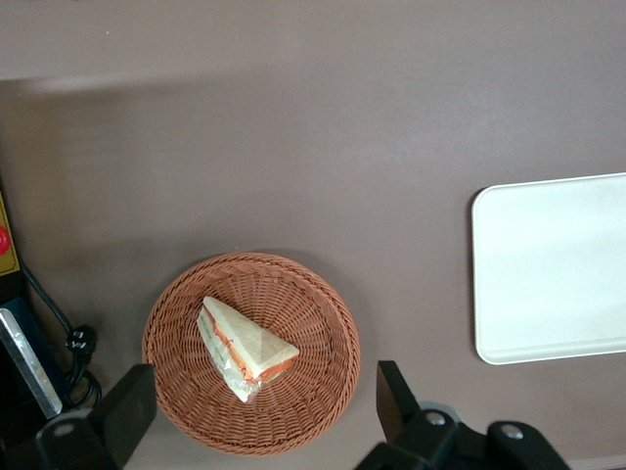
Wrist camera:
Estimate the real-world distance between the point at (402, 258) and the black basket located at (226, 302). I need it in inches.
I can't see the black basket here.
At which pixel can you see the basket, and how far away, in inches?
(323, 305), 20.6 in
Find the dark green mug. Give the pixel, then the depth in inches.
There isn't a dark green mug in this view.
